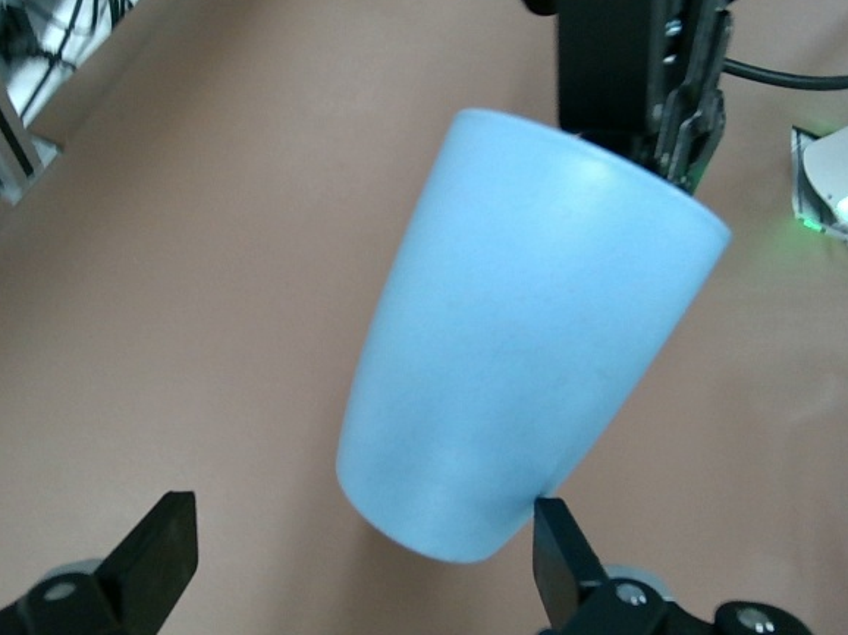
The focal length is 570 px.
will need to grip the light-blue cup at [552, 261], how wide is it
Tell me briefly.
Width-wise, the light-blue cup at [552, 261] comes in at 0.068 m.
